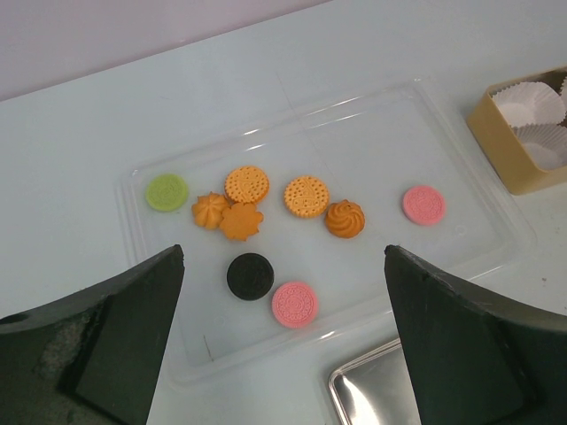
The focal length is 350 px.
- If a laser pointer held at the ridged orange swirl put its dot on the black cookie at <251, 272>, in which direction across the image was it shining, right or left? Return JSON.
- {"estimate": "left"}
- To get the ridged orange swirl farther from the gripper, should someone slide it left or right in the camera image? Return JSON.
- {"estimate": "right"}
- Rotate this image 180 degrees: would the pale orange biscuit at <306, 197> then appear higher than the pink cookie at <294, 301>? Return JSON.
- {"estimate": "no"}
